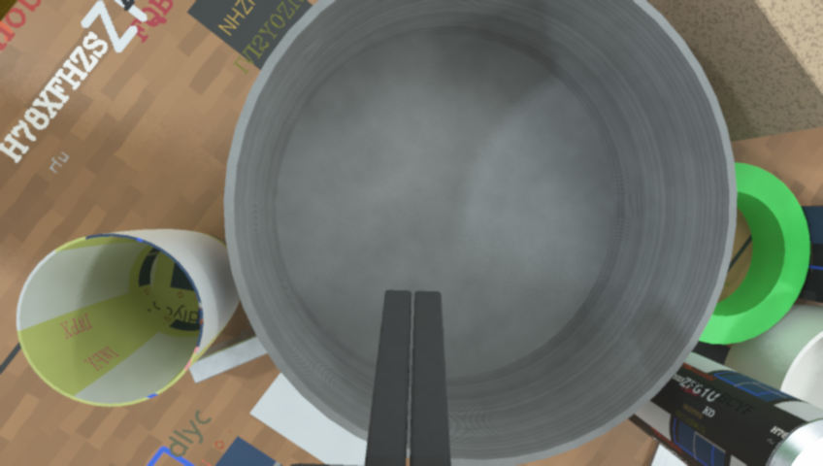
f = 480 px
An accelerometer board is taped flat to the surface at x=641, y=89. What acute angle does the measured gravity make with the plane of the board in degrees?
About 1°

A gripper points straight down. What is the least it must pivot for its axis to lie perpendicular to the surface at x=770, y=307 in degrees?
About 0°

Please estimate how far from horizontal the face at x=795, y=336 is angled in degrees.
About 89°

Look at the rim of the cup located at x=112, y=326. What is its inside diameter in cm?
About 6.2 centimeters

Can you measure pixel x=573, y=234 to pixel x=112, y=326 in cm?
About 25.7 centimeters

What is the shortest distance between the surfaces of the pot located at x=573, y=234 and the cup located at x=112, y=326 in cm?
About 1.2 centimeters

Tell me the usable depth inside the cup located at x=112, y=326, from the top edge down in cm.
About 9.8 centimeters

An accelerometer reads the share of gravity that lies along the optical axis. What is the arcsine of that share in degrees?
About 82°

